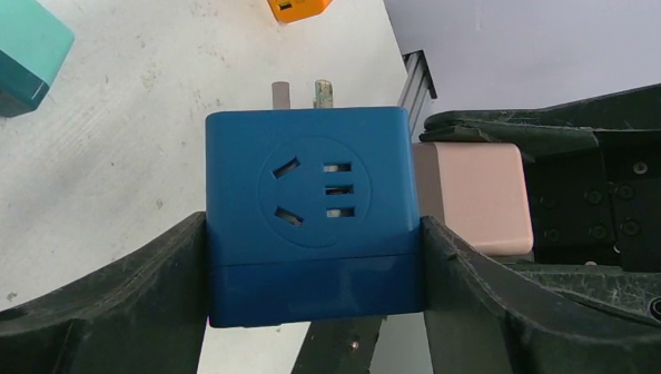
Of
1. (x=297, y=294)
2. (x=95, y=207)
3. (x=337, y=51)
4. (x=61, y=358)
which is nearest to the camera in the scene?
(x=61, y=358)

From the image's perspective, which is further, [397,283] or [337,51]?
[337,51]

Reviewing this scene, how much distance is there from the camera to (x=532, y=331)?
63 mm

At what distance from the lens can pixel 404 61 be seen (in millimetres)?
778

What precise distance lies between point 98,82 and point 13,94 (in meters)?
0.066

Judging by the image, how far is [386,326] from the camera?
0.582 metres

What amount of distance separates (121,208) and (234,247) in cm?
17.1

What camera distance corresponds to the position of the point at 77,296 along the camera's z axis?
0.086 metres

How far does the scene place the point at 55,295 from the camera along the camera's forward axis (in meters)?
0.087

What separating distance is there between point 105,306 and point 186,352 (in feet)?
0.143

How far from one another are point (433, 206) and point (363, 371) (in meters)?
0.400

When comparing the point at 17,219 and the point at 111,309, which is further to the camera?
the point at 17,219

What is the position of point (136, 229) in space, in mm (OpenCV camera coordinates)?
(-111, 24, 276)

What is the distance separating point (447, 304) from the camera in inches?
4.23

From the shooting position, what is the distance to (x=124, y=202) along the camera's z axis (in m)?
0.271

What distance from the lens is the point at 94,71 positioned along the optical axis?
258 mm

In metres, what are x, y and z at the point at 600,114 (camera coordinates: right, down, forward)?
(0.101, -0.027, 0.178)
